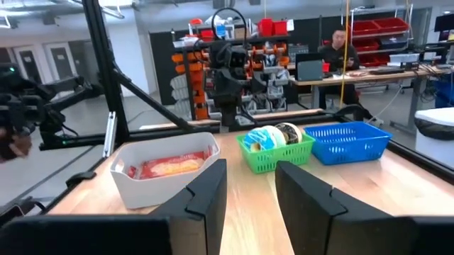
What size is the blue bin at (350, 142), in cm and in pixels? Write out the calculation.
Physical span ≈ 15.4 cm
Edges: (313, 146), (390, 137)
Span in pixels = √((390 − 313)² + (146 − 137)²) = 78 px
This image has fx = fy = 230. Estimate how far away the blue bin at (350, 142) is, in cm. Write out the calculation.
Depth = focal length × physical span ÷ span in pixels = 230 × 15.4 ÷ 78 = 45.4 cm
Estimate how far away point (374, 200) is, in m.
0.370
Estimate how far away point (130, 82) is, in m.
0.725
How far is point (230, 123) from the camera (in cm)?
76.1
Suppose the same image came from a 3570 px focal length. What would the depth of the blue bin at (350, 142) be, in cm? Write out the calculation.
Depth = focal length × physical span ÷ span in pixels = 3570 × 15.4 ÷ 78 = 704.8 cm
